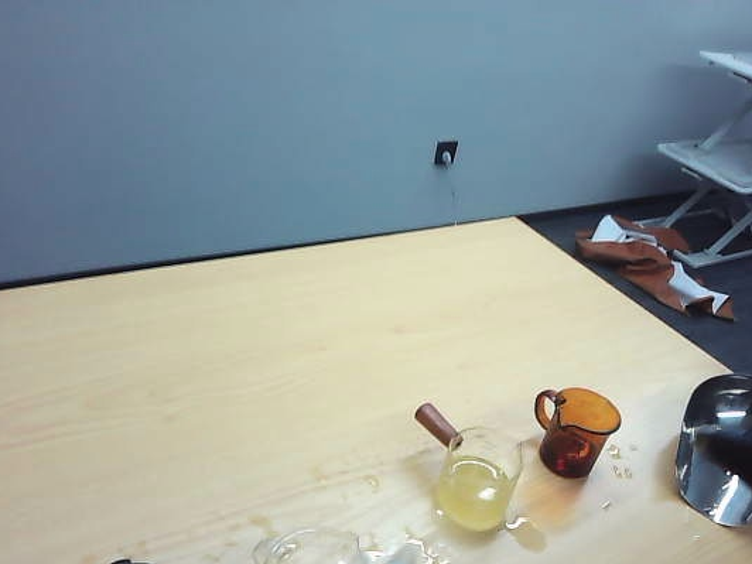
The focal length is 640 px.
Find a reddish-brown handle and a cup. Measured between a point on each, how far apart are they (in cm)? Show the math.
Reddish-brown handle: at (427, 416), depth ≈ 53.6 cm
Cup: at (584, 417), depth ≈ 56.2 cm
Difference in the image plane ≈ 13.7 cm
Depth difference = 56.2 - 53.6 = 2.6 cm
Total distance = sqrt(difference in the image plane^2 + depth difference^2) = sqrt(13.7^2 + 2.6^2) = 13.9 cm
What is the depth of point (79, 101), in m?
1.587
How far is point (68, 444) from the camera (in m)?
0.498
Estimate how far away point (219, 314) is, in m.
0.666
